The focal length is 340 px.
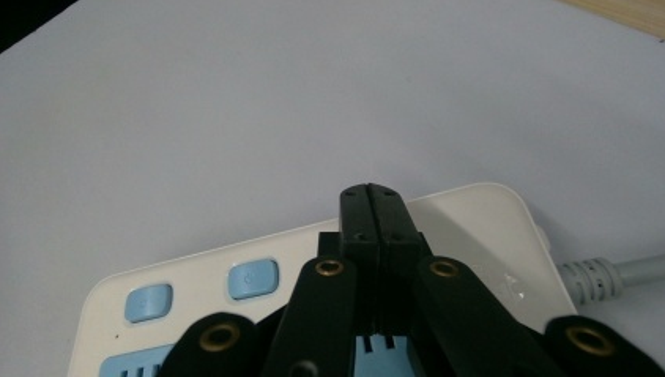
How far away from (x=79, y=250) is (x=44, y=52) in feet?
0.764

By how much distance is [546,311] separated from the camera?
88mm

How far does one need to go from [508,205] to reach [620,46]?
0.109 meters

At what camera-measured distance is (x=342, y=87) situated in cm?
18.5

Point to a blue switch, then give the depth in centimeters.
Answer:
(252, 279), 11.6 centimeters

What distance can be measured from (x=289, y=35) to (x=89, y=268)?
177 mm

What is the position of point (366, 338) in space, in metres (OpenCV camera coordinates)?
(0.008, 0.035, 0.080)

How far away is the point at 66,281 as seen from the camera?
0.590 feet

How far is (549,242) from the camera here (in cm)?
12.4

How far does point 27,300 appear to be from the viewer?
0.182m

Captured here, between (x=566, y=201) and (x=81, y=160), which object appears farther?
(x=81, y=160)

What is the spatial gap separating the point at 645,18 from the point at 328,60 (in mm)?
149

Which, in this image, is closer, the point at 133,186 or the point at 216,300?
the point at 216,300

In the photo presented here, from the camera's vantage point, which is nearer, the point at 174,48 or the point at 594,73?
the point at 594,73

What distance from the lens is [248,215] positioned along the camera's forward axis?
0.165 m

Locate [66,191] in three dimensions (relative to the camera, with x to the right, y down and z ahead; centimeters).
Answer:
(-16.6, 0.2, 21.3)

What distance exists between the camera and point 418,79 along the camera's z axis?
0.172 meters

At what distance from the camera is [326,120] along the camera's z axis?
178 mm
